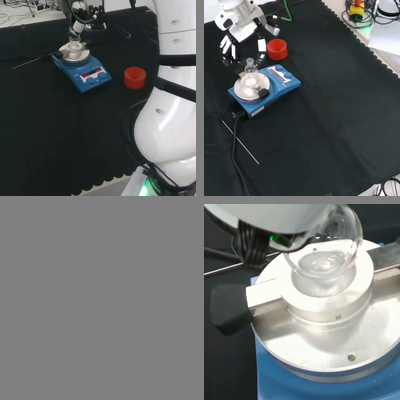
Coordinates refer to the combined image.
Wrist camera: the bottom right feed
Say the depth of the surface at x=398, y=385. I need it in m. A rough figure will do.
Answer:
0.21 metres
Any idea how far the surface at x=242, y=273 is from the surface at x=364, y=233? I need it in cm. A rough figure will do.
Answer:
19 centimetres
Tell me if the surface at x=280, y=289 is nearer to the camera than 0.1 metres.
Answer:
no
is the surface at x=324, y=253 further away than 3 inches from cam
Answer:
yes
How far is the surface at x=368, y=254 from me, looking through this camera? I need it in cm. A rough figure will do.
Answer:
21 centimetres
